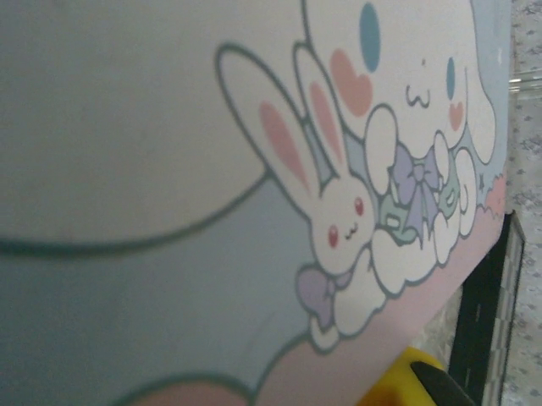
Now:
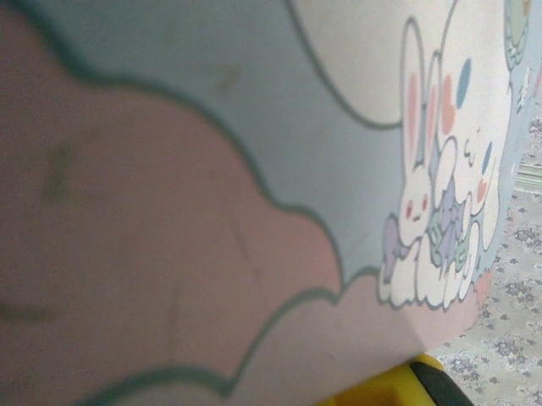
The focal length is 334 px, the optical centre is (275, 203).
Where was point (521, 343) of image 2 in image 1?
out of view
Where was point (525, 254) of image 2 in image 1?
out of view
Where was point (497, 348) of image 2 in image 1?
out of view
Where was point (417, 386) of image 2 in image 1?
on the gripper
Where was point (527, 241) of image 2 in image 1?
out of view
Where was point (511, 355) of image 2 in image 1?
out of view
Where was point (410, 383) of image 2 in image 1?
on the gripper
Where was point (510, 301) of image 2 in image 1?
out of view
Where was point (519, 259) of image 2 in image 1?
out of view
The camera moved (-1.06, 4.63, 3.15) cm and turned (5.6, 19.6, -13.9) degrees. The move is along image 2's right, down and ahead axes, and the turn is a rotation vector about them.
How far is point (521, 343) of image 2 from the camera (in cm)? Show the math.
Same point in image 1: out of view, so can't triangulate
Depth ≈ 60.4 cm
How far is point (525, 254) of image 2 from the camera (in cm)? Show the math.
Same point in image 1: out of view, so can't triangulate
Depth ≈ 66.0 cm
